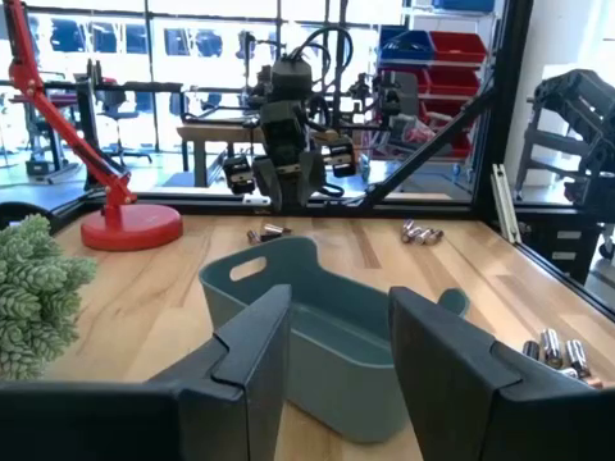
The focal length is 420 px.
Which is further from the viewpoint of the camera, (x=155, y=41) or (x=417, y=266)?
(x=155, y=41)

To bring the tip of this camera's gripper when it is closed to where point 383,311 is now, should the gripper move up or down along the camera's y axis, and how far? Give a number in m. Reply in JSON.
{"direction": "down", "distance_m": 0.055}

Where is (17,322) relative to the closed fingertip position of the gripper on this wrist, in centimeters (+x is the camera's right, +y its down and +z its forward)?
(-19.9, 3.9, 15.7)

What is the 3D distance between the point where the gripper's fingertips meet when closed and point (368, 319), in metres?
0.298

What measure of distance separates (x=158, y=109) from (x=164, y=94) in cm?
14.7

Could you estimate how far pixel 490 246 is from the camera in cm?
70.1

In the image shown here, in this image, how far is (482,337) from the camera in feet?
0.244

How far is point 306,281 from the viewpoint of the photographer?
1.362 ft

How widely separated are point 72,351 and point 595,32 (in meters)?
4.917

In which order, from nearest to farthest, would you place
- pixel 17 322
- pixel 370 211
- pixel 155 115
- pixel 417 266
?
pixel 17 322
pixel 417 266
pixel 370 211
pixel 155 115

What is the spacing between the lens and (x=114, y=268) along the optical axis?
1.733ft

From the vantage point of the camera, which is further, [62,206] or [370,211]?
[370,211]

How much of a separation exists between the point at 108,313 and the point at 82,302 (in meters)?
0.043

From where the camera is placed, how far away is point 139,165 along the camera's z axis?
374.5 cm

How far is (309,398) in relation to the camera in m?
0.294

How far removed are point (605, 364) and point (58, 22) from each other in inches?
176.39

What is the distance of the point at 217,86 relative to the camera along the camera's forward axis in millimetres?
3840

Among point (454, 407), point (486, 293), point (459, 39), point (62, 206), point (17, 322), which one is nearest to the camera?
point (454, 407)

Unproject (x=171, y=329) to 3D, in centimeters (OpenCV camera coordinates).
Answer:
(-13.0, 9.5, 39.3)

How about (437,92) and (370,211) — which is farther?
(437,92)

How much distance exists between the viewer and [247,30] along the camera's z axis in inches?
148.65

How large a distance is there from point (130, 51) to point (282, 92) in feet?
12.310

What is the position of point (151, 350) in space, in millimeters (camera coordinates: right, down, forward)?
(-138, 106, 363)

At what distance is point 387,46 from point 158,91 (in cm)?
226.5

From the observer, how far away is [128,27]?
3.633 metres

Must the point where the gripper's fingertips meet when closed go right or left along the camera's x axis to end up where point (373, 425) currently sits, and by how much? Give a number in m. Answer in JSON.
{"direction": "right", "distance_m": 0.034}

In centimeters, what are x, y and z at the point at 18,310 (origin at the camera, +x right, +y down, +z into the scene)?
(-18.7, 5.2, 26.4)
